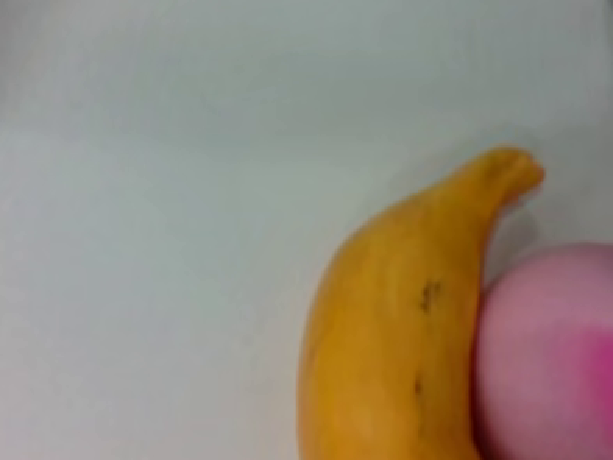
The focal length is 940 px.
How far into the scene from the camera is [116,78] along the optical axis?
9.73 inches

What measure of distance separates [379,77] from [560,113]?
1.93 inches

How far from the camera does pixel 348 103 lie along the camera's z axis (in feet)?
0.809

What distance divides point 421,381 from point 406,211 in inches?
1.58

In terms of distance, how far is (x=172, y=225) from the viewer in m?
0.239

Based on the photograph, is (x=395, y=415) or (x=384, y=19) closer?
(x=395, y=415)

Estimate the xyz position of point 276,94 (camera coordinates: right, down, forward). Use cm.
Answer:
(-0.8, -3.6, 24.7)

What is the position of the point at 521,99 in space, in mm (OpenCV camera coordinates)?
(57, -35, 249)

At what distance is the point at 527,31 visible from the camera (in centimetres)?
25.3

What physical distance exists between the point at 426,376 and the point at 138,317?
0.265 ft

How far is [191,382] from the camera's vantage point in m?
0.232

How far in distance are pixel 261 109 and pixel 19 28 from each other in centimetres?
6.7

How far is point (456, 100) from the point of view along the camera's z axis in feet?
0.810

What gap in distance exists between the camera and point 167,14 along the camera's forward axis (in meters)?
0.252

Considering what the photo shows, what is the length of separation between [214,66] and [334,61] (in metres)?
0.032

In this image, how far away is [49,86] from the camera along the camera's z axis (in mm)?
247

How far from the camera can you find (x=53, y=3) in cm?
25.2

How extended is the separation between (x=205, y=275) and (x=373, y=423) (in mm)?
69

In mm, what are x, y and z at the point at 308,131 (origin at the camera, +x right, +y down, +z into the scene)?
(0, -26, 245)

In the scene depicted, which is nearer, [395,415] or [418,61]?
[395,415]
